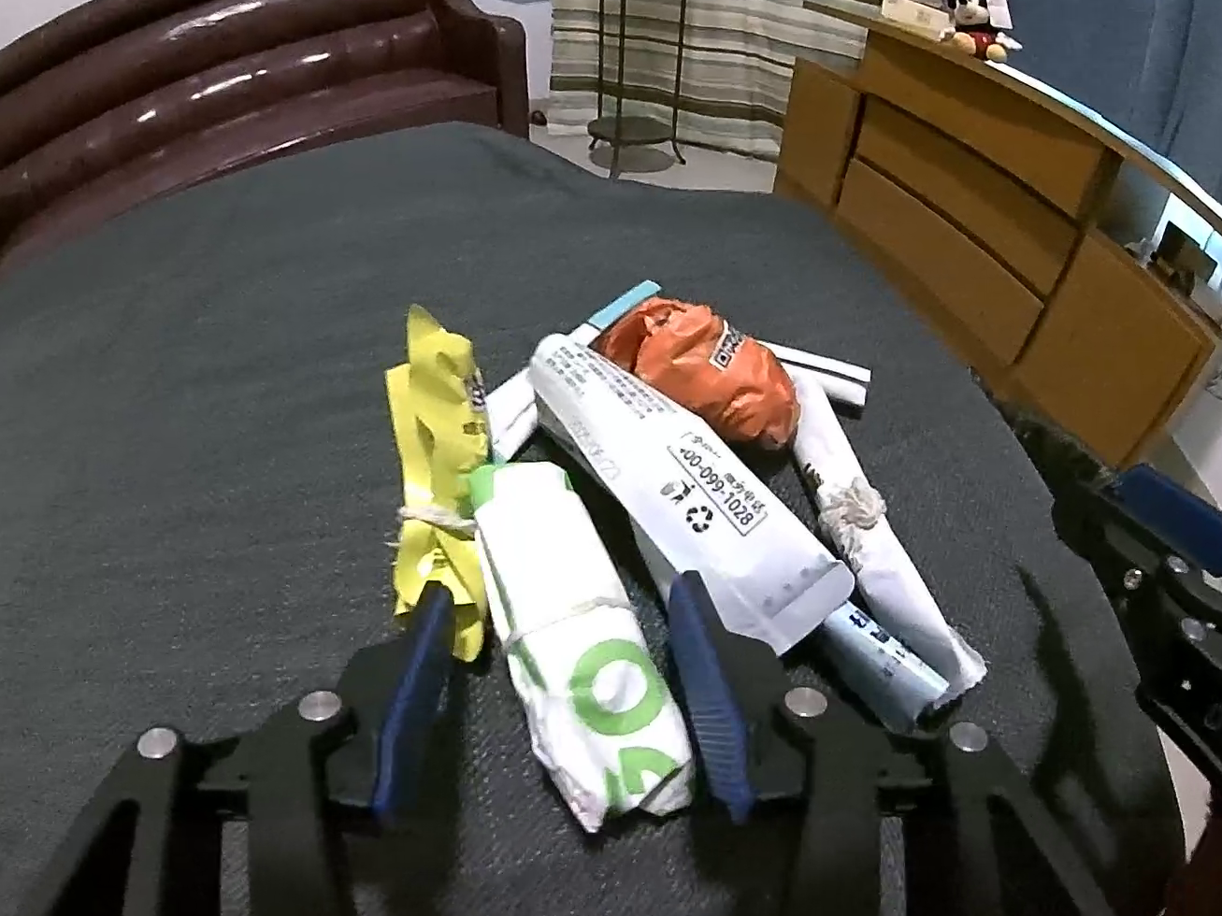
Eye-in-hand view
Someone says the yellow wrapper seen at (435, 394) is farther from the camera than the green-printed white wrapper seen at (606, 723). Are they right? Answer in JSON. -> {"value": "yes"}
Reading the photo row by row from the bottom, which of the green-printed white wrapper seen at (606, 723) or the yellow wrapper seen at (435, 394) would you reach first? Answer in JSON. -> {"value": "the green-printed white wrapper"}
